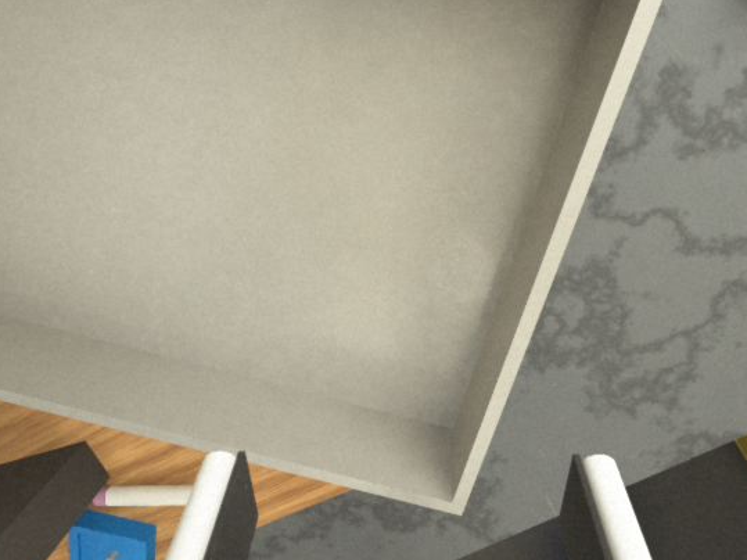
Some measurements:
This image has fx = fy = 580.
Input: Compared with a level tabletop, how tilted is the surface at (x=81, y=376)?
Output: ~90°
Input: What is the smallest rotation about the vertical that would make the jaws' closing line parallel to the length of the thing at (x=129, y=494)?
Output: ~6°
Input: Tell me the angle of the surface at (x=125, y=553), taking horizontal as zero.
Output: ~1°
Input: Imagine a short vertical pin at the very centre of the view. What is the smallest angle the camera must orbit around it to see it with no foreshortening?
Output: ~65°
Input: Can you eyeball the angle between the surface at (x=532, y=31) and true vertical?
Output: ~90°
